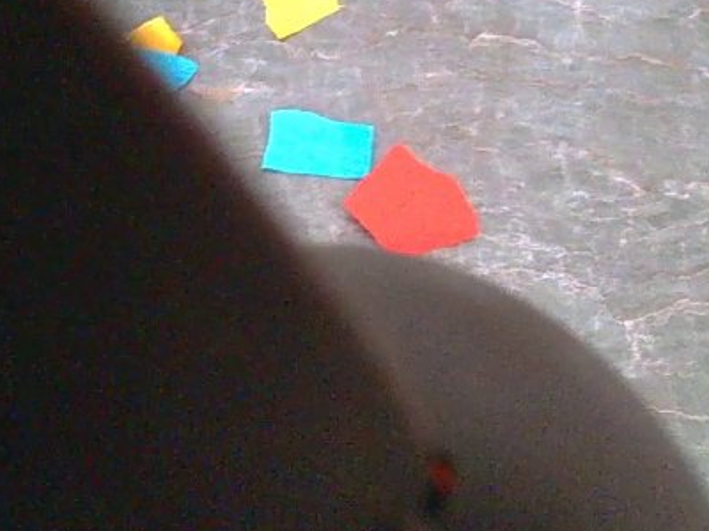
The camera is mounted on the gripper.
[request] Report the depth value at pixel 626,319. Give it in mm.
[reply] 317 mm.
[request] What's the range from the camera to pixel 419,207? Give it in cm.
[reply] 34.2 cm.
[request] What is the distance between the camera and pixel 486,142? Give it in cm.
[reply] 36.0 cm.
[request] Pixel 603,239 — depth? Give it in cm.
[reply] 33.4 cm.
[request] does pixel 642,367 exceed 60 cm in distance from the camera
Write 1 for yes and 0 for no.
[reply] 0
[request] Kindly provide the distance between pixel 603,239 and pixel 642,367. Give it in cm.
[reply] 6.2 cm.
